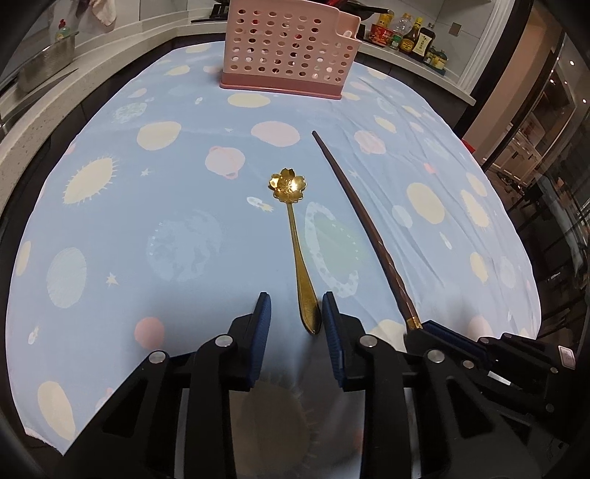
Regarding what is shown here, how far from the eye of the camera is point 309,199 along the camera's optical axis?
172 millimetres

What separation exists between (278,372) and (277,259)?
0.068 metres

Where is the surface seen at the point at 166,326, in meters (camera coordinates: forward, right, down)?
(0.105, -0.071, 0.048)

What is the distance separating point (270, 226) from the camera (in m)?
0.152

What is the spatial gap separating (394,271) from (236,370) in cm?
12.9

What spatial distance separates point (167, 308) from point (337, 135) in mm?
230

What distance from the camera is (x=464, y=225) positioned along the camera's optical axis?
206mm

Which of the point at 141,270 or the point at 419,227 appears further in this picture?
the point at 419,227

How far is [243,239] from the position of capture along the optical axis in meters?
0.143

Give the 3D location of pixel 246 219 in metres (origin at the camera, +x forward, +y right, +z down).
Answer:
(0.151, -0.033, -0.014)

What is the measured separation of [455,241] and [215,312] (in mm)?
222

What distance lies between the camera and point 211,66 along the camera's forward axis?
0.951 ft

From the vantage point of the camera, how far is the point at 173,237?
0.133 m

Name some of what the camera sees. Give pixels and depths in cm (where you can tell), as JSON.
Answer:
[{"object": "gold spoon", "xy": [295, 228], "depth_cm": 15.5}, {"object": "pink basket", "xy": [291, 52], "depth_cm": 22.0}, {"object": "metal pot", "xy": [48, 63]}]

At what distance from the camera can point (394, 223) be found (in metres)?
0.179

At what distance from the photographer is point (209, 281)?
0.124m

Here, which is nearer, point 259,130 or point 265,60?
point 259,130

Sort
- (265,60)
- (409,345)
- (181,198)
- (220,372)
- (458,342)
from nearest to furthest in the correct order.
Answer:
1. (220,372)
2. (458,342)
3. (409,345)
4. (181,198)
5. (265,60)
